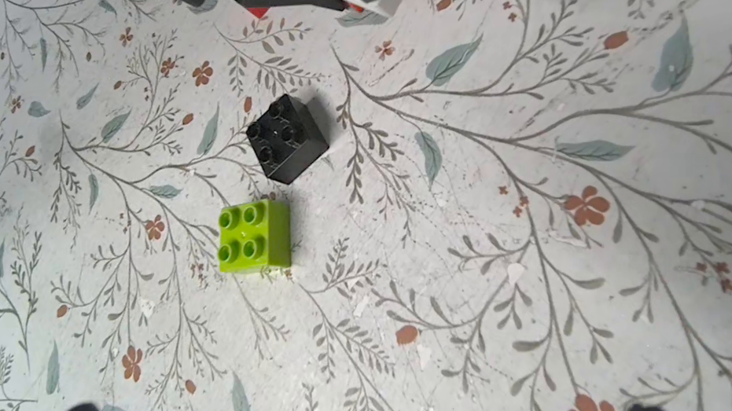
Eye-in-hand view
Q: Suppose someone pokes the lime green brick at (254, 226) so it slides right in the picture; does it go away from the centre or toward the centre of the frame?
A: Toward the centre
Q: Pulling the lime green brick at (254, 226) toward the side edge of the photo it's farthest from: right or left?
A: Right
